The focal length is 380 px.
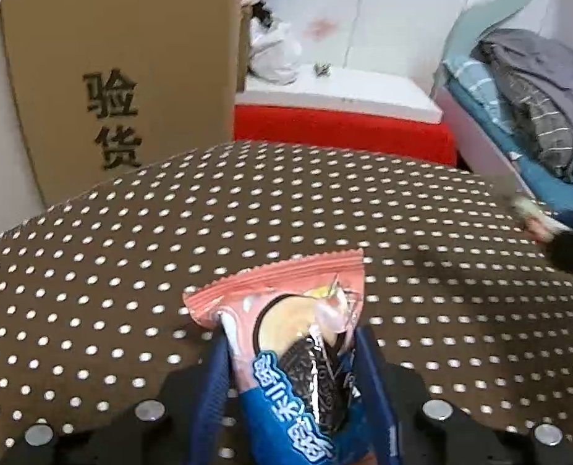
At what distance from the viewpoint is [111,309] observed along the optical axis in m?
0.151

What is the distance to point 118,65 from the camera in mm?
584

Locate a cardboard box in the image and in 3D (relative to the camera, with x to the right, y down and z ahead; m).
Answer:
[120,65], at (-0.297, -0.300, 0.585)

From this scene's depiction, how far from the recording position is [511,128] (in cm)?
102.9

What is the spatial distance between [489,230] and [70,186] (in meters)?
0.824

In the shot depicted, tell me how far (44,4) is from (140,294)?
25.14 inches

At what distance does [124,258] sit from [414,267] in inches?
5.79

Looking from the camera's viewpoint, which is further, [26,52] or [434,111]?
[434,111]

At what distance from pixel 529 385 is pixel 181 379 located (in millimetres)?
157

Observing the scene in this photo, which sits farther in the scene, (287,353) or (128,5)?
(128,5)

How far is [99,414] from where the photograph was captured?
117 mm

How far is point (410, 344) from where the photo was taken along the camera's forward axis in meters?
0.156

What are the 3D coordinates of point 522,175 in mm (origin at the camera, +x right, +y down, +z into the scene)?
(667, -166, 916)

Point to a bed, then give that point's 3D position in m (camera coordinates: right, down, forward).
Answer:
(565, 139), at (0.775, -0.265, 0.822)

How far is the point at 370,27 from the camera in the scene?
1.233 metres

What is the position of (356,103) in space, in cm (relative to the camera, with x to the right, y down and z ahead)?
(21.7, -40.5, 112.6)

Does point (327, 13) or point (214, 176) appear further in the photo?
point (327, 13)

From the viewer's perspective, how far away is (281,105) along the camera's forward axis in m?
1.105

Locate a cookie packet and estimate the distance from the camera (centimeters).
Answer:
(306, 379), 9.8 centimeters

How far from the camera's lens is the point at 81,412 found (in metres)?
0.116
